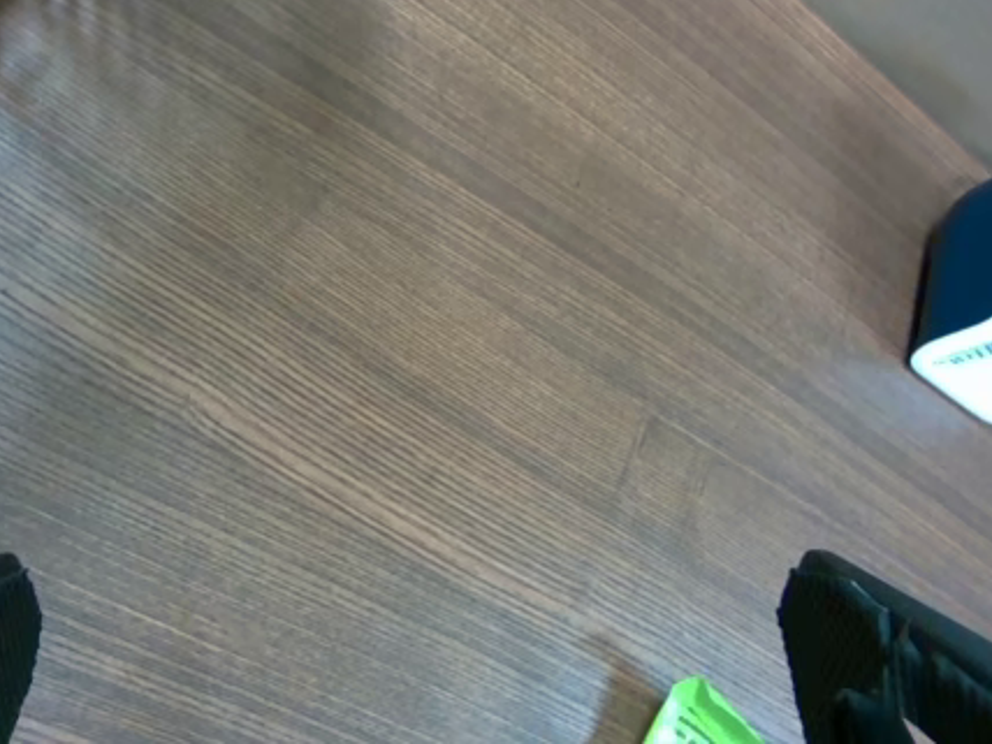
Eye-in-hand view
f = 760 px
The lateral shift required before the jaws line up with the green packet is 10.3cm right.
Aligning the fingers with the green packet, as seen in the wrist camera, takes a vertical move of 17.1cm down.
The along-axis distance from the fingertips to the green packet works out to 11.4cm.
